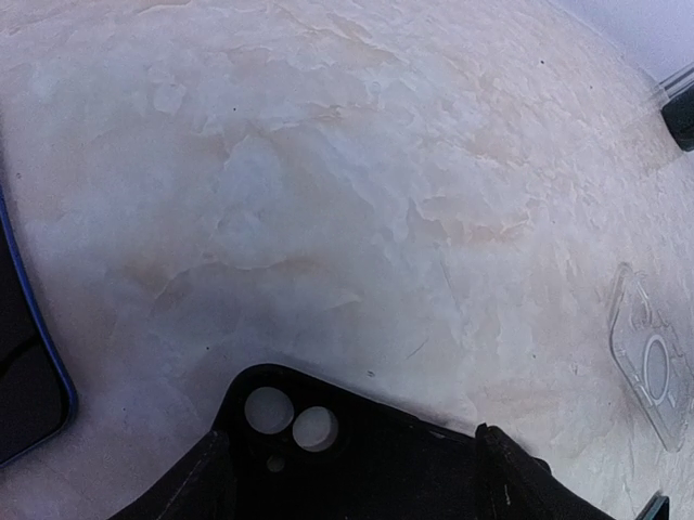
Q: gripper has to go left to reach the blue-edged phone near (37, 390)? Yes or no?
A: yes
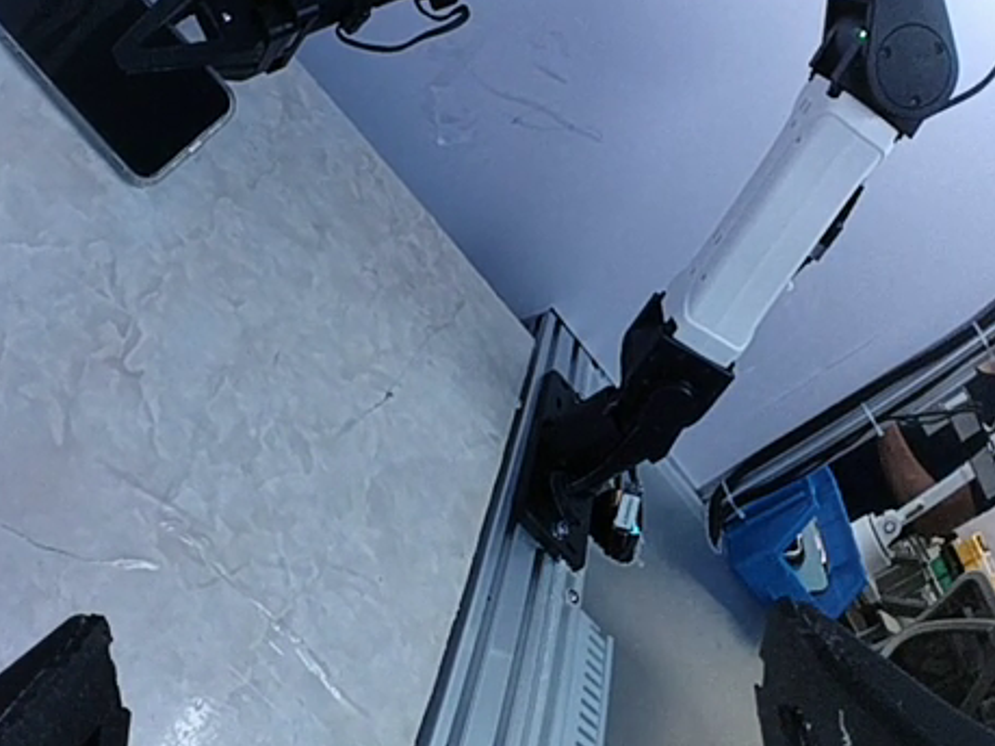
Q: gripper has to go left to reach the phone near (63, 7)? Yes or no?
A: yes
